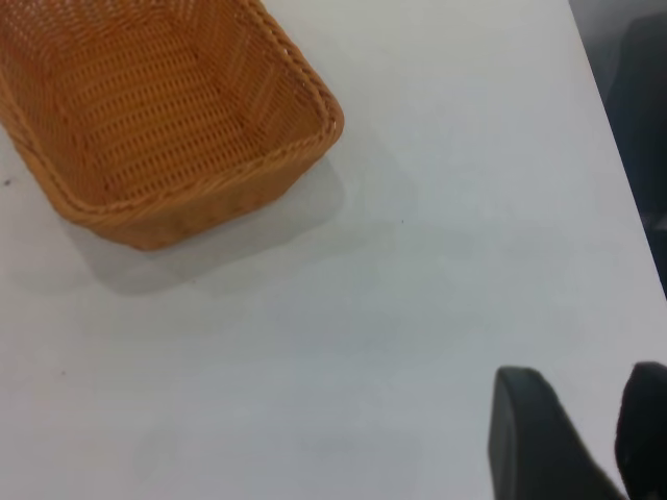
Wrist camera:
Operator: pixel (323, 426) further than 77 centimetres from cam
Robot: No.
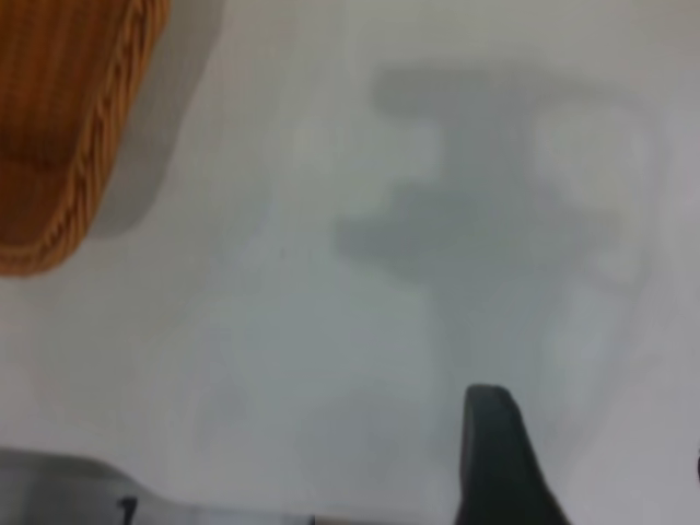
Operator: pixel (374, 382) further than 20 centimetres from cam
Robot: Yes.
